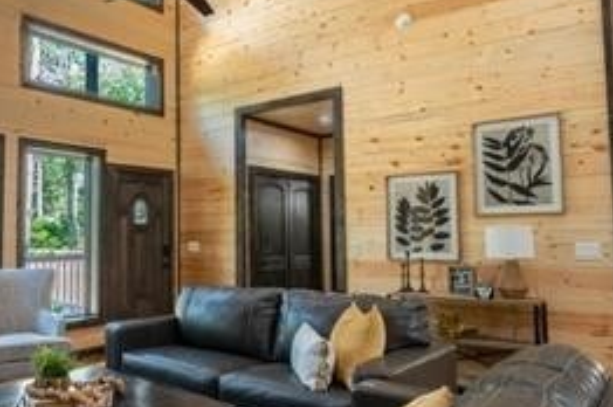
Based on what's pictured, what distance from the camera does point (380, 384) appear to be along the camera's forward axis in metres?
2.45

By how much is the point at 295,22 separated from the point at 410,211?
2366 millimetres

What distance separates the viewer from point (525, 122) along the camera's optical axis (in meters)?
5.07

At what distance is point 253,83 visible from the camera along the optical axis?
6.32 metres

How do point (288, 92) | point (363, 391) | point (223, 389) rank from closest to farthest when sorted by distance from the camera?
point (363, 391) < point (223, 389) < point (288, 92)

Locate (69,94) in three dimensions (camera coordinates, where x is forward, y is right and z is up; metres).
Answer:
(5.44, -2.46, 1.11)

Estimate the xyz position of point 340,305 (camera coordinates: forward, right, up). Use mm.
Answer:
(3485, 153, -608)

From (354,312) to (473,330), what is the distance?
7.25 feet

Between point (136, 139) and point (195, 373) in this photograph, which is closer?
point (195, 373)

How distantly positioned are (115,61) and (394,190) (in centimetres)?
336

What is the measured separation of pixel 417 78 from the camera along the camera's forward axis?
550 cm

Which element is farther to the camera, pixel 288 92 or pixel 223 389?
pixel 288 92

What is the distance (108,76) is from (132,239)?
1.86 meters

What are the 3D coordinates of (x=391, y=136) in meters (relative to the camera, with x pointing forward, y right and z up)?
(5.56, 0.71, 0.62)

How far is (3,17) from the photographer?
4.84m

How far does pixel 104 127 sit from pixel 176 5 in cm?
199

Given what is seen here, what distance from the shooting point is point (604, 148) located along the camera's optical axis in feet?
15.8

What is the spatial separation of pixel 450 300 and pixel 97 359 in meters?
3.34

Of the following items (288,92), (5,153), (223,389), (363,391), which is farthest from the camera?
(288,92)

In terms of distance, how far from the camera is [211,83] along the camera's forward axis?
659 cm

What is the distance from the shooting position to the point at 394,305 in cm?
350

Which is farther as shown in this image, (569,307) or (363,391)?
(569,307)

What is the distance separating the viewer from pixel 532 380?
1.59m
